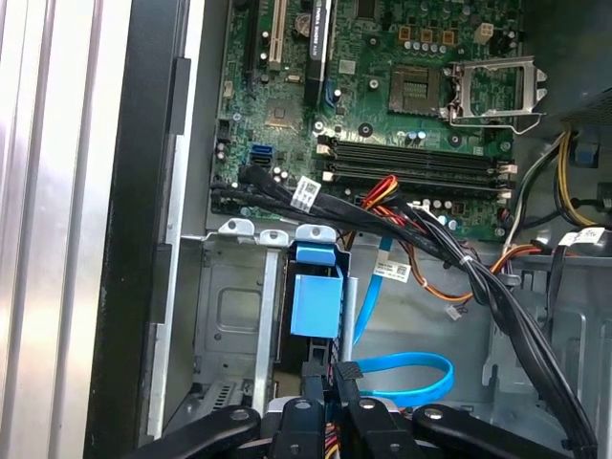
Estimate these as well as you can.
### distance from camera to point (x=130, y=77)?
14.6 centimeters, roughly.

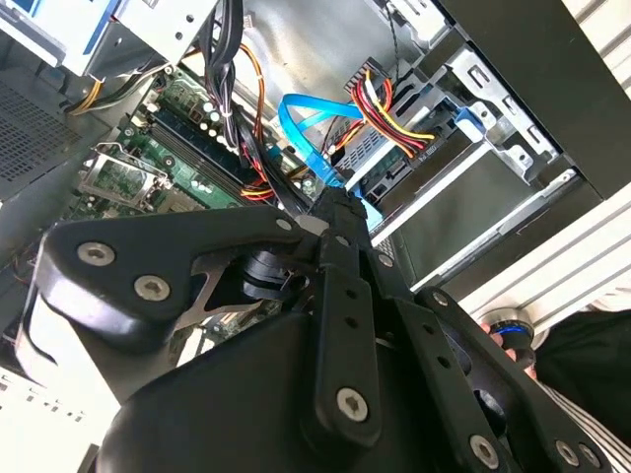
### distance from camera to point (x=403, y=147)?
21.8 centimeters, roughly.

